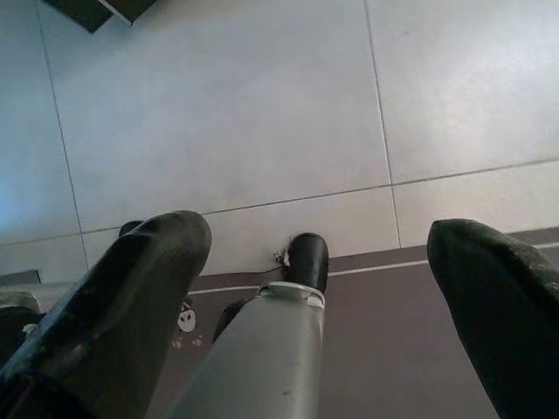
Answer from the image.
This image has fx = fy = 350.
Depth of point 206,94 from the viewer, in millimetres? The camera is 619 millimetres from point 206,94.
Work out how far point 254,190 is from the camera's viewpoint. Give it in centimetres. Roughly 63 centimetres.
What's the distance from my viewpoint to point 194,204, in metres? About 0.65 metres from the camera.
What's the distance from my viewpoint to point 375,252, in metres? Depth: 0.62 metres.
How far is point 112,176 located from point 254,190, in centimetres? About 27 centimetres, straight-line.
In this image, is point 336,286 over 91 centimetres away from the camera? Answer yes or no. no
